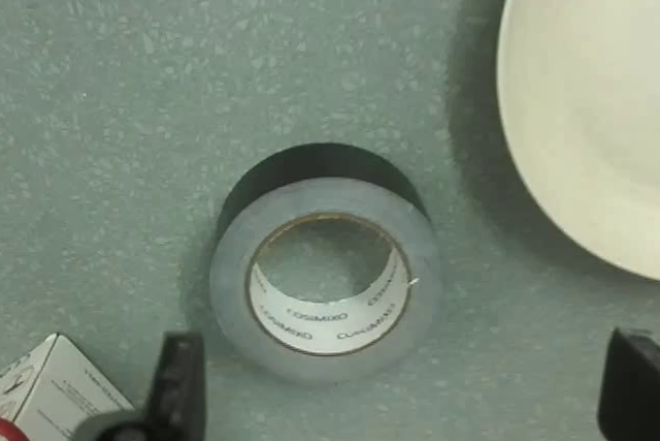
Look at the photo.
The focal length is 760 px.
Q1. Give the depth of the tape roll relative to the camera. (in inches) Number only.
A1. 15.9

Q2. How wide must the gripper open to fit around the tape roll? (in inches) Number only.
A2. 4.4

